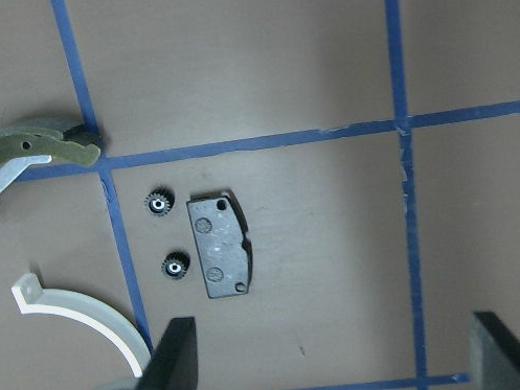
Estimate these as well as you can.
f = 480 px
[request] Does the end effector need a leftward or rightward shift to align with the small toothed bearing gear at (159, 202)? Reply in plain English.
[reply] I'm going with left.
[request] What is the depth value of the small toothed bearing gear at (159, 202)? Reply in plain English.
[reply] Maybe 39.0 cm.
